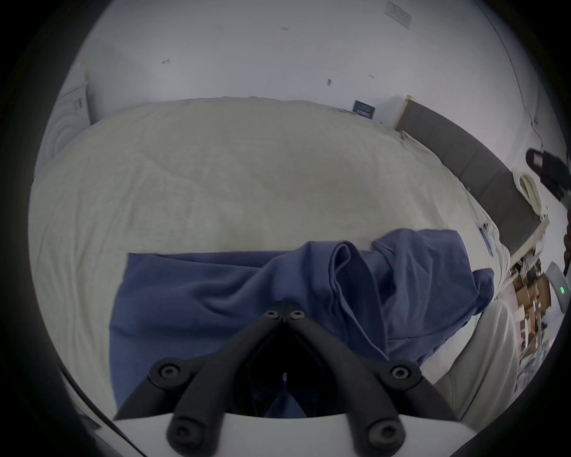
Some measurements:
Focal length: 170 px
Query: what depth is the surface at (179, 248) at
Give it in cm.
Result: 14.4
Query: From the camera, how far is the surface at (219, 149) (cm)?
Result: 26.3
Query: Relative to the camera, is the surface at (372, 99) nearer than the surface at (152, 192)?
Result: no
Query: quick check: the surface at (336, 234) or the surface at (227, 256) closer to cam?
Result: surface at (227, 256)
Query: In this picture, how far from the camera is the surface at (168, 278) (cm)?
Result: 11.8
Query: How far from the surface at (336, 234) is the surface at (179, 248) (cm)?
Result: 17.4
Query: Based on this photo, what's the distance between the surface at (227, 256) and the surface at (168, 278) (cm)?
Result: 5.7
